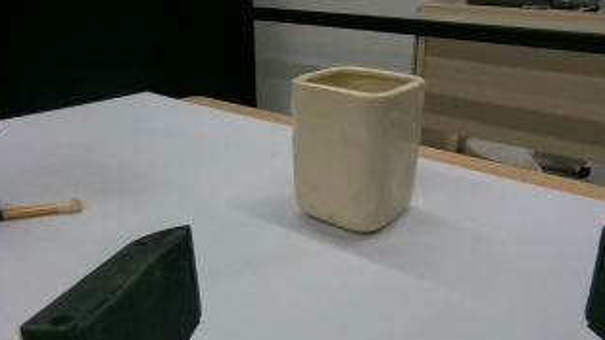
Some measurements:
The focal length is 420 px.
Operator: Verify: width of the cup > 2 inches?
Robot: Yep.
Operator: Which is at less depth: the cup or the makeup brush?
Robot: cup
